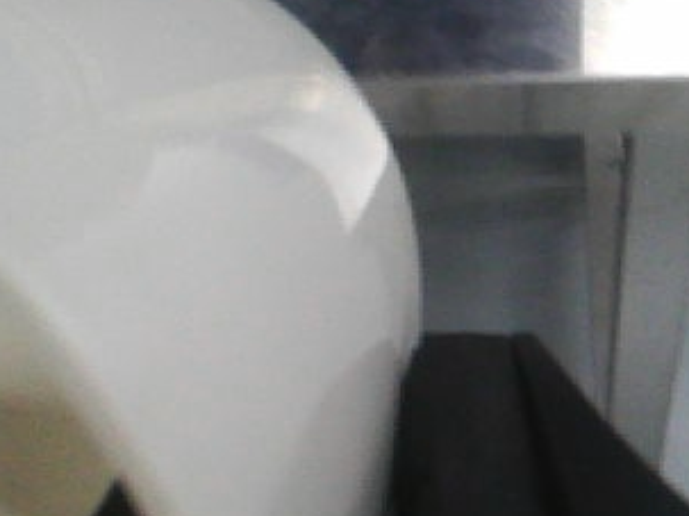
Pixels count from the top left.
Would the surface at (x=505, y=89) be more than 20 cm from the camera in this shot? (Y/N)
Y
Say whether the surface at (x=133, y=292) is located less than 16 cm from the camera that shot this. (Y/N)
Y
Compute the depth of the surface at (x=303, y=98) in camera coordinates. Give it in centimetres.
Somewhere near 11.0 cm.
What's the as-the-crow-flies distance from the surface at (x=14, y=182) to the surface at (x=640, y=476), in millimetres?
Close to 52 mm.
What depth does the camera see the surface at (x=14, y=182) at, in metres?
0.075 m.
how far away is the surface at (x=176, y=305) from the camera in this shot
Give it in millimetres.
80 mm.
